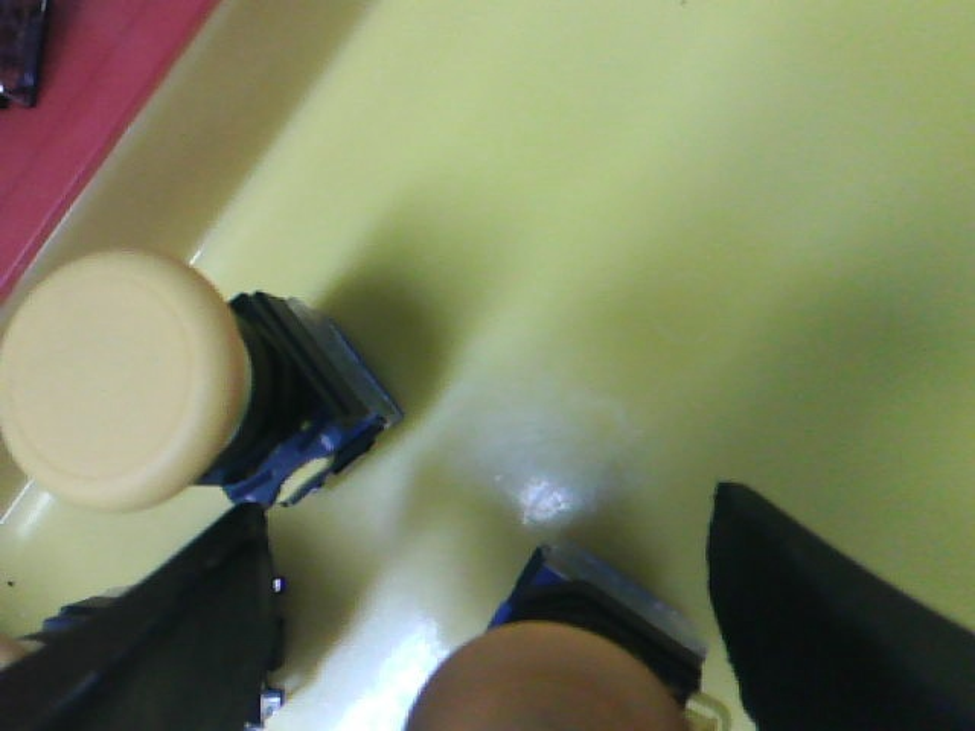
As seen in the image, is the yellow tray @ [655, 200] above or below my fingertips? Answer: above
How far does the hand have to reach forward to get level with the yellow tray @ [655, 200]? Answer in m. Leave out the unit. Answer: 0.075
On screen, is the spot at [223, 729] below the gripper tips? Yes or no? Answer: yes
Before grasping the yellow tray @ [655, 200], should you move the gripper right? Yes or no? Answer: yes
